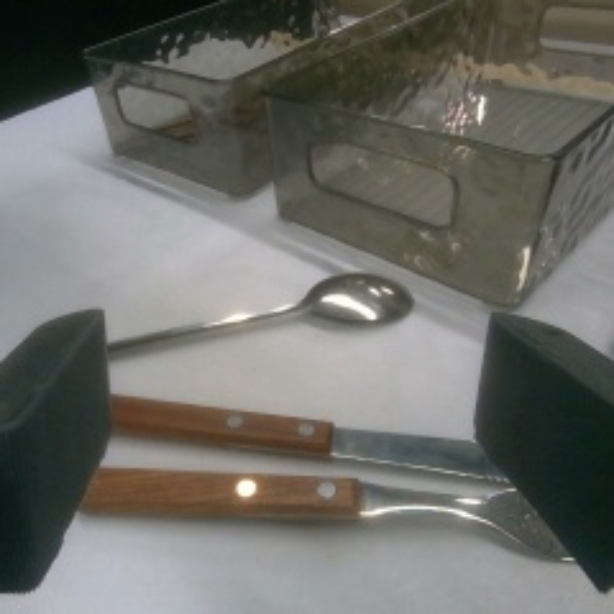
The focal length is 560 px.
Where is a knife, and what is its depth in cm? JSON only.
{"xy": [141, 415], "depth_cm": 22.1}
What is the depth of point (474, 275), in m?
0.25
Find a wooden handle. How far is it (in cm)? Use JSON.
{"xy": [129, 492], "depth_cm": 19.3}
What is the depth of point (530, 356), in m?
0.09
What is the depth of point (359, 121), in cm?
25.5
